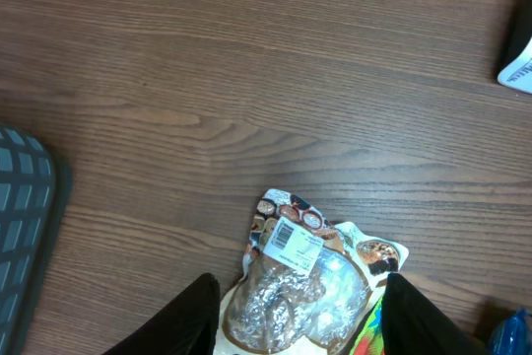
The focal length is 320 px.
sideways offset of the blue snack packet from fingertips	8.0 inches to the right.
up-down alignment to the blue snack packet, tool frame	7.2 inches down.
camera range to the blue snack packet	11.4 inches.
